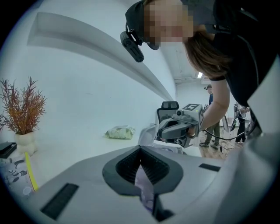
<question>Does the surface at (164,70) lie farther from the camera than the surface at (167,115)? (Y/N)</question>
<answer>Y</answer>
<question>Tell me the distance from the viewpoint to the surface at (147,80). Use millimetres.</question>
<answer>1154</answer>
<question>what depth is the surface at (113,106) at
Use millimetres.</question>
<answer>566</answer>
<question>In terms of distance to the camera, which is greater: the surface at (179,100) or the surface at (128,54)?</question>
<answer>surface at (179,100)</answer>
